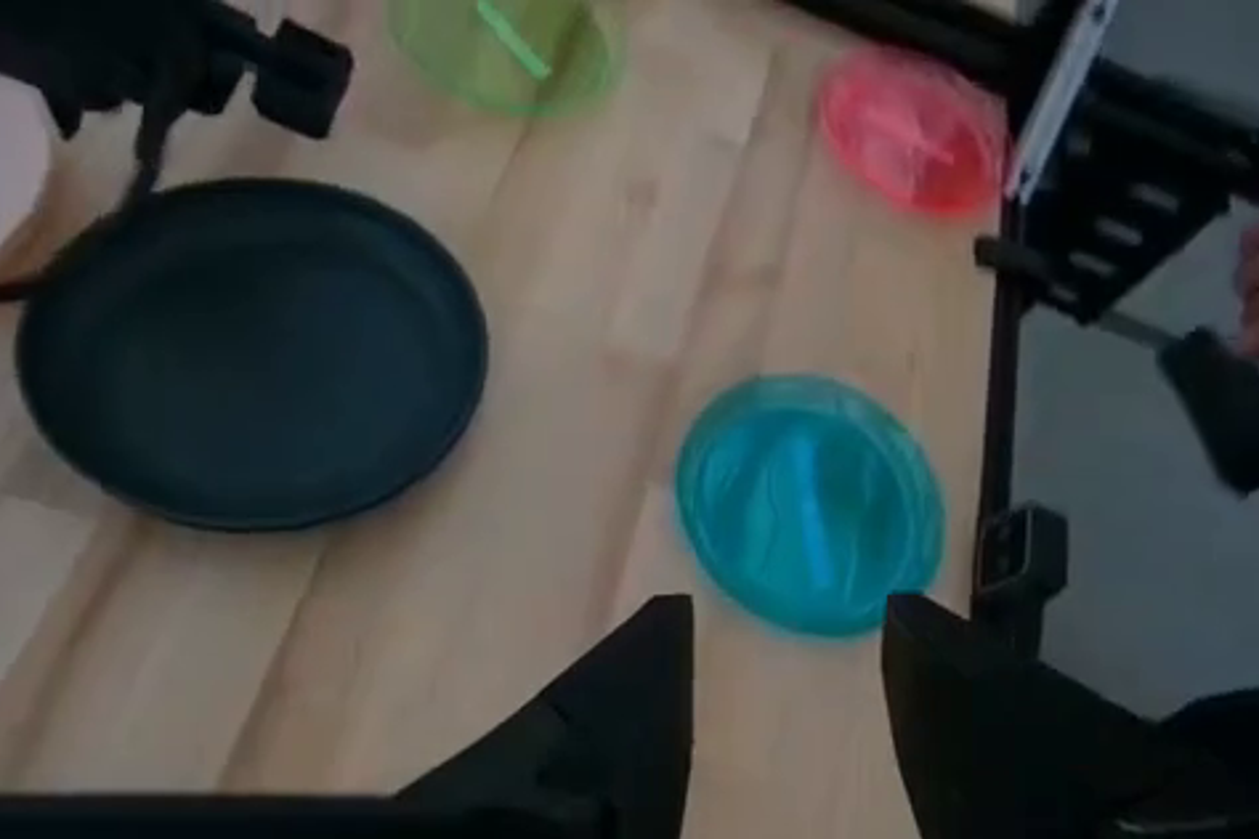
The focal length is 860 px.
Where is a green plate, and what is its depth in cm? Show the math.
Pixel: (519, 54)
Endpoints: (413, 58), (620, 58)
Size in the image = 620 − 413 = 207 px
Actual size ≈ 13.8 cm
Distance = focal length × actual size / size in the image = 860 × 13.8 / 207 = 57.3 cm
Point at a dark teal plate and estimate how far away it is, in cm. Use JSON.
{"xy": [808, 495], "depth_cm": 49.1}
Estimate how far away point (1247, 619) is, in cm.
170.4
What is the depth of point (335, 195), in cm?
45.8
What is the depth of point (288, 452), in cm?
40.5
